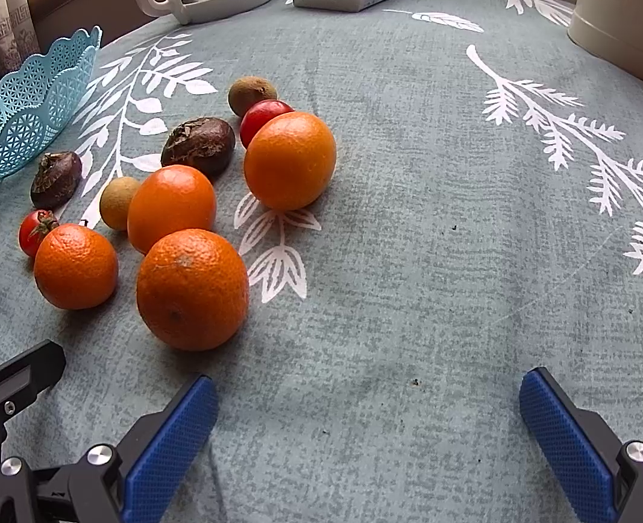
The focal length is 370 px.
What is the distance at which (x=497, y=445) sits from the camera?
0.091m

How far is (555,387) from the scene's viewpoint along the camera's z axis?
83 millimetres

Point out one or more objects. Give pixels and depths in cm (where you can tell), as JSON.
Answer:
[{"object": "grey leaf-print cloth", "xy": [493, 233], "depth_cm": 13.6}, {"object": "light-blue lattice basket", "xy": [20, 116]}]

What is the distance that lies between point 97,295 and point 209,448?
79 millimetres

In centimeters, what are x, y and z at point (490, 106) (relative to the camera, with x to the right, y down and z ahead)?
(9.6, -9.1, 18.6)

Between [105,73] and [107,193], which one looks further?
[105,73]

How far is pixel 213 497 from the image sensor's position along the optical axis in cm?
9.2

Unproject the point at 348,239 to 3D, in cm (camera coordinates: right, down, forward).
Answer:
(1.0, -0.9, 14.5)

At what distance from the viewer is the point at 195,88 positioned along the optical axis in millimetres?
250

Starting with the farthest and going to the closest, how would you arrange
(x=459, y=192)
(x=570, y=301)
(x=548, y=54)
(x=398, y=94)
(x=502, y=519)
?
(x=548, y=54), (x=398, y=94), (x=459, y=192), (x=570, y=301), (x=502, y=519)

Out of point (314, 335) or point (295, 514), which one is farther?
point (314, 335)

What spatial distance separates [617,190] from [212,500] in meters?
0.217

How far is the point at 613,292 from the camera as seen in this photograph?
0.367 feet

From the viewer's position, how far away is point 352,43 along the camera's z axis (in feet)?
0.830

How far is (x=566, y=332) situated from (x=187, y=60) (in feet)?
1.145

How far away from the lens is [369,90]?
21.0 cm

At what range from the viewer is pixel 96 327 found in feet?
0.446
